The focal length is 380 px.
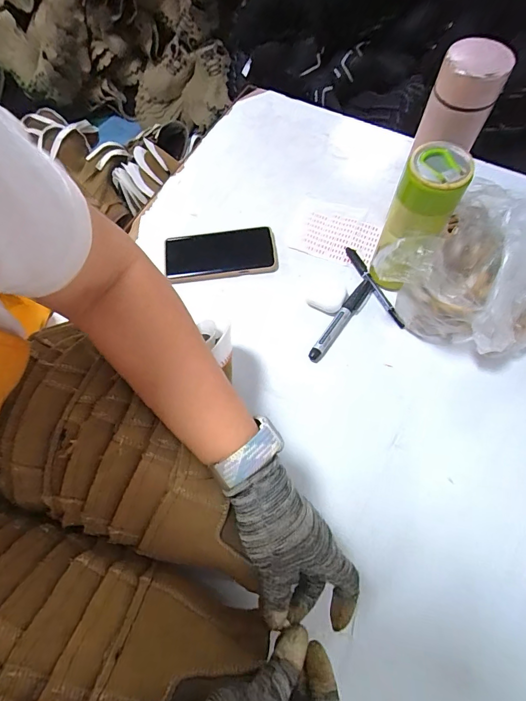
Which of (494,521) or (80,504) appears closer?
(80,504)

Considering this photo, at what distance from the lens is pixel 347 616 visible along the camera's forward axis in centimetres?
32.4

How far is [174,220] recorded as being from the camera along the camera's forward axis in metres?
0.602

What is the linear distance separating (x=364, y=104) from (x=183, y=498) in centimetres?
133.2

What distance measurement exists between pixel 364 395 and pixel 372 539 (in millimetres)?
165

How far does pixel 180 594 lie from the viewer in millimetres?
320

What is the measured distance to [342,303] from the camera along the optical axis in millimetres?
516

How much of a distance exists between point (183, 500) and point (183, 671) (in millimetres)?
119

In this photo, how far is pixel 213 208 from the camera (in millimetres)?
608

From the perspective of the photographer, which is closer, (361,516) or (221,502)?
(221,502)

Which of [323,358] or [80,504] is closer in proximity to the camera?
[80,504]

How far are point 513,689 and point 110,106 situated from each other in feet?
8.177

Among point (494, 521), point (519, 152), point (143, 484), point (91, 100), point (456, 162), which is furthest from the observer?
point (91, 100)

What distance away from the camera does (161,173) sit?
1355mm

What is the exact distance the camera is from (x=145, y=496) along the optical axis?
30.4cm

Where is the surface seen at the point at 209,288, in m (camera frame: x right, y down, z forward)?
(-0.080, -0.092, 0.558)

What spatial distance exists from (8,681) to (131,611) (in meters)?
0.081

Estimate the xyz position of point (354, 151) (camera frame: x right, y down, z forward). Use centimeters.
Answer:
(15.8, -34.2, 64.5)

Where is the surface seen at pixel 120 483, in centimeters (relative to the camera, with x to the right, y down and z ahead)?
(-11.6, 10.8, 30.5)

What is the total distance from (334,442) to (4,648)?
347mm

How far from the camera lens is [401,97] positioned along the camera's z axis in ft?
3.656

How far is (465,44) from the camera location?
0.379 metres

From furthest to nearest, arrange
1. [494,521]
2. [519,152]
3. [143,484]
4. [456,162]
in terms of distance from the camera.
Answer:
[519,152] > [494,521] > [456,162] > [143,484]
